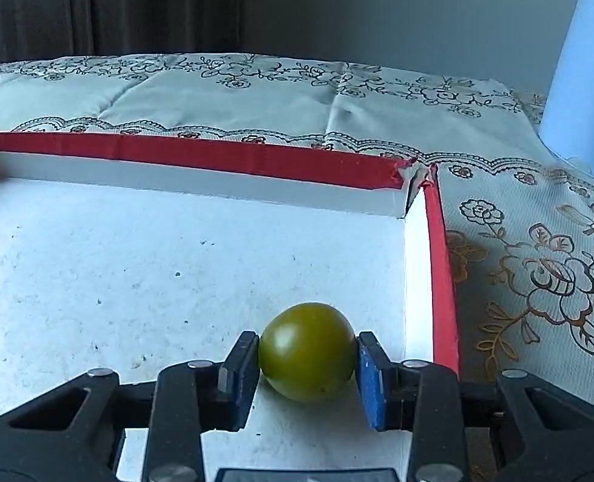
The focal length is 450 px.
I'm trying to tell which is farther from the camera, point <513, 347> or point <428, 160>.
point <428, 160>
What is the distance between the camera and point <122, 230>?
9.3 in
How distant is point <407, 318> from point <479, 12>?
38.4 in
